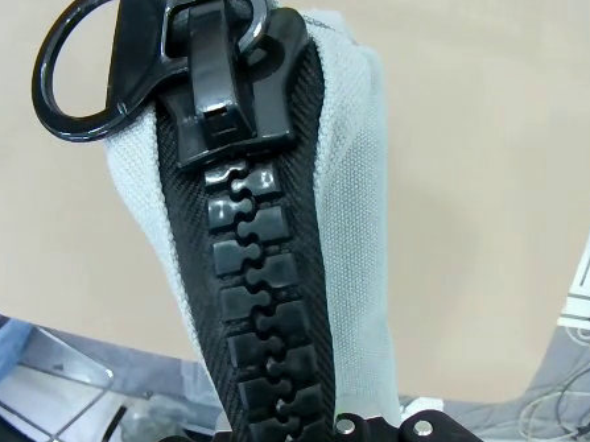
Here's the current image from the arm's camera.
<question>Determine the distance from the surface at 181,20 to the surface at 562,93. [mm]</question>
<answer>368 mm</answer>
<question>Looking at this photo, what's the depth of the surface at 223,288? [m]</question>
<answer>0.080 m</answer>
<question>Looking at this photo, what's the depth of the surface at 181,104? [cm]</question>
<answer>8.6 cm</answer>
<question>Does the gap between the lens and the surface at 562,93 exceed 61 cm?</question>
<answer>No</answer>
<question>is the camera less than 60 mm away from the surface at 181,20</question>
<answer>No</answer>
